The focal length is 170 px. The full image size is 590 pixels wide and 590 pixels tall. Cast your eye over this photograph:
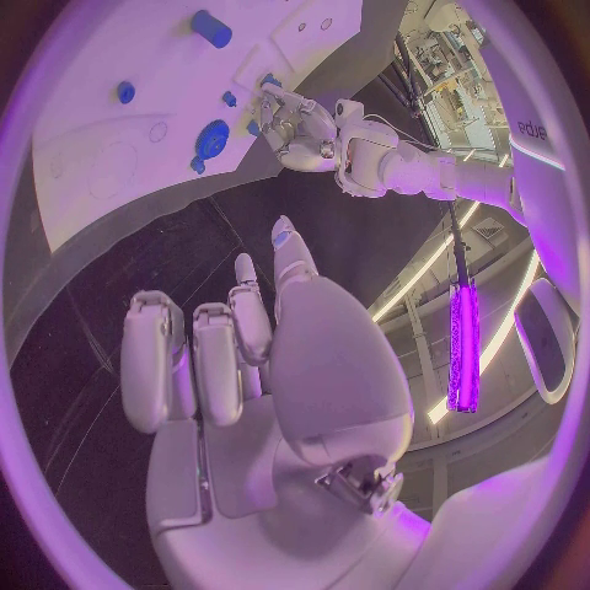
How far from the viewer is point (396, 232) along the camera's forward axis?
3.682 ft

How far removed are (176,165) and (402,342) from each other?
313.4cm

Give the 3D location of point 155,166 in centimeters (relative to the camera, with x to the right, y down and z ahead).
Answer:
(-18.5, -14.1, 15.6)

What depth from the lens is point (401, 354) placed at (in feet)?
7.651

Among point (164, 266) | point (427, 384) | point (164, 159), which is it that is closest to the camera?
point (164, 159)

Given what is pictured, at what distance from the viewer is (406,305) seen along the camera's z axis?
2433mm

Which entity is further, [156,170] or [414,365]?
[414,365]

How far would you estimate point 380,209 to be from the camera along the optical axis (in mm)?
1042

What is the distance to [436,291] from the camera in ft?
7.766

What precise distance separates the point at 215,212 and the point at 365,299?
1.216m

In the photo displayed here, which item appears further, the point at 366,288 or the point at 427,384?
the point at 427,384

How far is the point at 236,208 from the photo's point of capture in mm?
895

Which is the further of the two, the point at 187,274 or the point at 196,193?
the point at 187,274

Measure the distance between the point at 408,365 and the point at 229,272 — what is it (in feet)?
9.576

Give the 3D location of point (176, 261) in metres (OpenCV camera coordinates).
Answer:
(-0.539, -0.126, 0.672)

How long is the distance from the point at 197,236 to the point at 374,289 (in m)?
1.306

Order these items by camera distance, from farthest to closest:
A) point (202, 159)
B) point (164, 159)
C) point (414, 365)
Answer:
point (414, 365) > point (202, 159) > point (164, 159)

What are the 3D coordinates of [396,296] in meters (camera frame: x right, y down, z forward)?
(1.590, 0.030, 2.180)

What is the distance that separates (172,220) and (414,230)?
1685 millimetres

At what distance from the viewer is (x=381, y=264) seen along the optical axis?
1.208 m

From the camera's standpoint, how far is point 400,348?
238.2 centimetres

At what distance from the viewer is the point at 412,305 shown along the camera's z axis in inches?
91.48

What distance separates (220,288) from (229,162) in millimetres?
593
